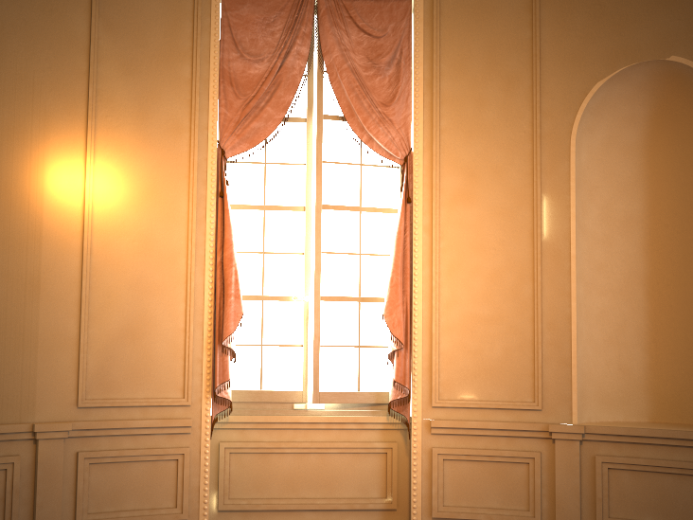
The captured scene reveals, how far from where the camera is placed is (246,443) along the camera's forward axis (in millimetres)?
5565

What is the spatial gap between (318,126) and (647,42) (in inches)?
84.7

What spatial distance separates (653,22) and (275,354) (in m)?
3.21

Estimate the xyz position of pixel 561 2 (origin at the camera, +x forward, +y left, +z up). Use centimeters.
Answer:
(555, -140, 168)

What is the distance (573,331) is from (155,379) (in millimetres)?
2640

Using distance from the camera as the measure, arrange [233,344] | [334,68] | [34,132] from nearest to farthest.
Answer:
[34,132] → [233,344] → [334,68]

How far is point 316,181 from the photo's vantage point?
18.7ft

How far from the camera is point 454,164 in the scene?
5618mm

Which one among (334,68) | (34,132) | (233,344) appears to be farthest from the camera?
(334,68)

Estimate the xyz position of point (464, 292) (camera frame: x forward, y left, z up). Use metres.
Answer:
(5.52, -0.77, -0.21)

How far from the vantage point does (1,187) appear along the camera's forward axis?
4.83 m

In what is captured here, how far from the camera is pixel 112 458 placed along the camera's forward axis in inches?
199

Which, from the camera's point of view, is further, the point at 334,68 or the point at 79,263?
the point at 334,68

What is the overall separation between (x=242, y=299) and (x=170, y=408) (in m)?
0.89

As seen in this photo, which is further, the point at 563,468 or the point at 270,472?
the point at 270,472

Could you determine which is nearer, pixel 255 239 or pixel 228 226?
pixel 228 226

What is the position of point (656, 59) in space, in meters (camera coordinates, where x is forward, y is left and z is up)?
(5.25, -1.91, 1.24)

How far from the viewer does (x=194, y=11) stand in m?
5.53

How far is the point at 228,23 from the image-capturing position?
18.4 ft

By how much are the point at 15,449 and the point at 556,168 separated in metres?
3.72

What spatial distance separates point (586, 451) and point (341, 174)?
2.40m

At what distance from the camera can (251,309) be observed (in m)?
5.69

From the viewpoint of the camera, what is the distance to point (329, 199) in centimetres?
573
